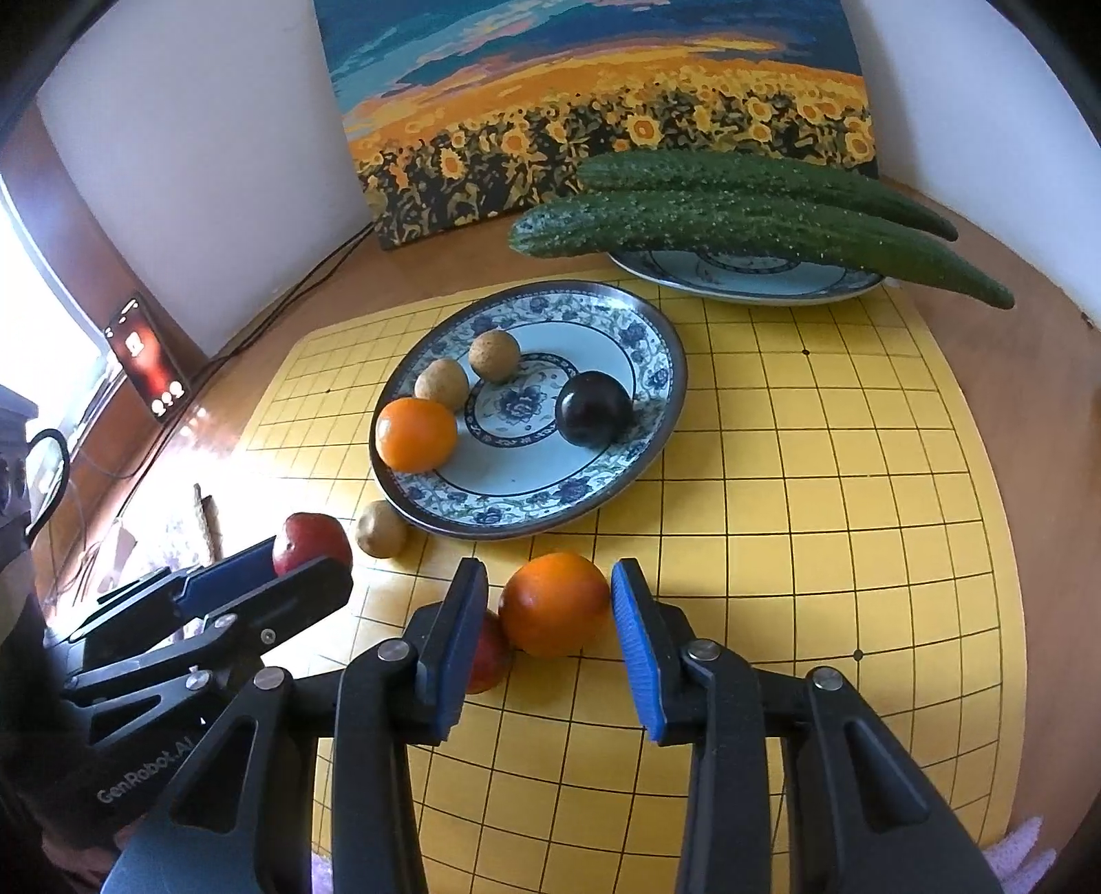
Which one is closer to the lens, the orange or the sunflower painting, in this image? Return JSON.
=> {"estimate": "orange"}
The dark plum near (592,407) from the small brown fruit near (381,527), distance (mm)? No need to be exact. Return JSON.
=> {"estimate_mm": 94}
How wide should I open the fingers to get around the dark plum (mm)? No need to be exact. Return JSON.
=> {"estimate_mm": 30}
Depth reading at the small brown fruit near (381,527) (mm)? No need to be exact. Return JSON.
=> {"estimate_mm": 157}
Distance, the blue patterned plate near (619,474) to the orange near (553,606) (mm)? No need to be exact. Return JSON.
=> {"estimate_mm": 59}
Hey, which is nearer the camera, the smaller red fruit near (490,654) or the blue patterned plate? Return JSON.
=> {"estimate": "smaller red fruit"}
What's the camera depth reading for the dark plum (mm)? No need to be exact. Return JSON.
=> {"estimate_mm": 153}
